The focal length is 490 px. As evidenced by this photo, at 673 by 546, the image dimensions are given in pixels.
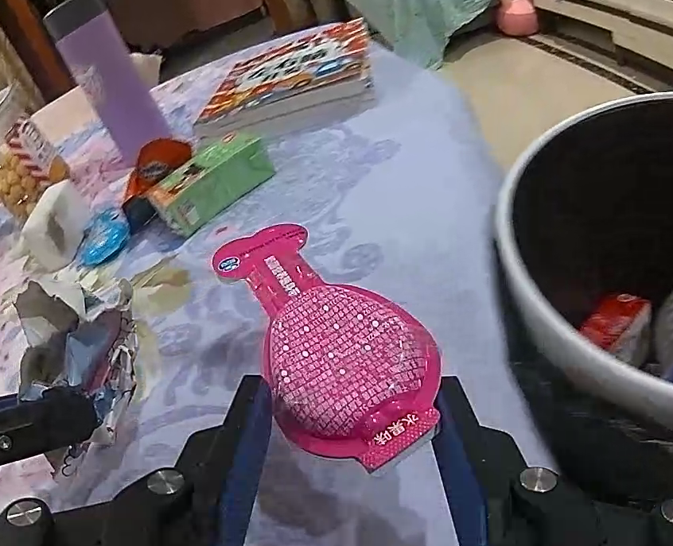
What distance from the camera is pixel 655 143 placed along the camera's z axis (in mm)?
233

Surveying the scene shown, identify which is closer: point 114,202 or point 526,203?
point 526,203

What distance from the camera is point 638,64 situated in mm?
1192

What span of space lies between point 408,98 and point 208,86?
34.1 centimetres

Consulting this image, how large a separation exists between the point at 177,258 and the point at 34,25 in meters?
2.840

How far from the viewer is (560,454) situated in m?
0.146

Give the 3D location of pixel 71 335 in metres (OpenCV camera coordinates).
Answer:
(-0.093, 0.022, 0.153)

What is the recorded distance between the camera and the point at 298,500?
0.162 meters

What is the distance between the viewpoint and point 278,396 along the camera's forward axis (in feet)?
0.385

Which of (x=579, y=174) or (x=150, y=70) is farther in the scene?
(x=150, y=70)

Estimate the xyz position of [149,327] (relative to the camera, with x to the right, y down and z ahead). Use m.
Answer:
(-0.106, 0.031, 0.263)

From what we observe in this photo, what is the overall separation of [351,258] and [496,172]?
0.371ft

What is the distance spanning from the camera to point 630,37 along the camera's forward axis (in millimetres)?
1133

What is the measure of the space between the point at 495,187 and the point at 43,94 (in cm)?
298.3

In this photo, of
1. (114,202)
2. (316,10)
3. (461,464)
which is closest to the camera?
(461,464)

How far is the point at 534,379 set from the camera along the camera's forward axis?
16.0cm

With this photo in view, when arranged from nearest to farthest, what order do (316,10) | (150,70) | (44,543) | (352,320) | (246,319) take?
1. (44,543)
2. (352,320)
3. (246,319)
4. (150,70)
5. (316,10)

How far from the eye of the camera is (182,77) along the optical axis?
68.1 cm

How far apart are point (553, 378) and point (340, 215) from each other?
0.503 feet

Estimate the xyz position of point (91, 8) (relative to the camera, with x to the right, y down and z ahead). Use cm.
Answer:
(-24.2, -25.8, 38.5)

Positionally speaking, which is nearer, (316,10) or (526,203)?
(526,203)

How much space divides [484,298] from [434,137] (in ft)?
0.507

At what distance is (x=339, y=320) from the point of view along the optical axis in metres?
0.126
